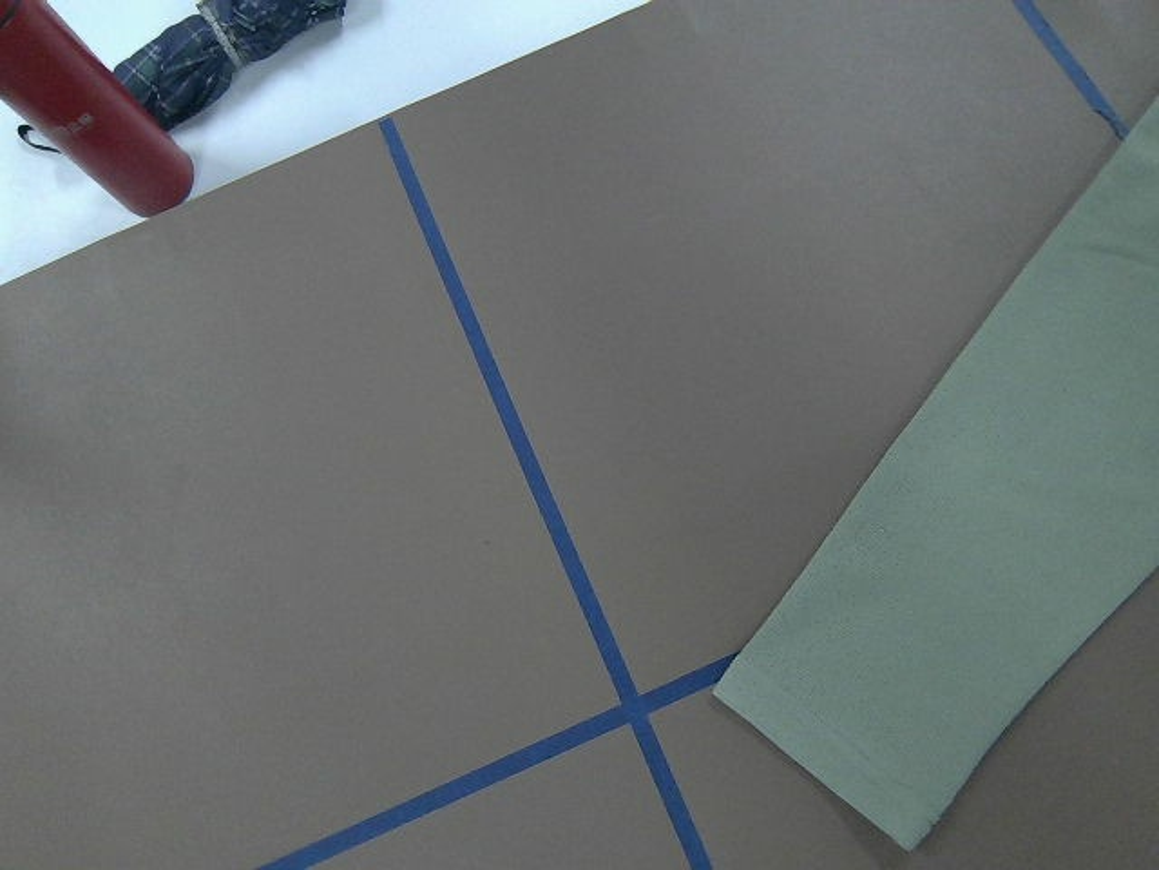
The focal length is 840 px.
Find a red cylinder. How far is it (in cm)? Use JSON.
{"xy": [55, 80], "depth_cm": 54.1}
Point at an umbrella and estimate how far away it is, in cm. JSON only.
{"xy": [183, 71], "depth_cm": 65.3}
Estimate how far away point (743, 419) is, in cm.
47.5
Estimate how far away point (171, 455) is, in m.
0.502
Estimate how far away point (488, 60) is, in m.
0.667
